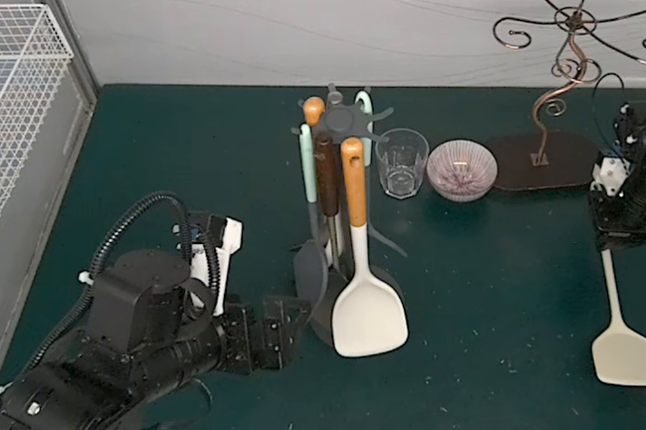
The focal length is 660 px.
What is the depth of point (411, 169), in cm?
109.8
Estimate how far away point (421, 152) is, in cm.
106.5
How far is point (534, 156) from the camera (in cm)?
111.0
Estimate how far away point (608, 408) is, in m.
0.864
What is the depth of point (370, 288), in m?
0.796
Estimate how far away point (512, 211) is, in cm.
109.1
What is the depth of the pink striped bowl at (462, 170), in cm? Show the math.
Edge pixels: (438, 146), (486, 194)
True size ≈ 11.0 cm
Size in pixels = √((486 − 438)² + (194 − 146)²) = 68 px
Distance from the camera = focal length × true size / size in pixels = 660 × 11.0 / 68 = 106.8 cm
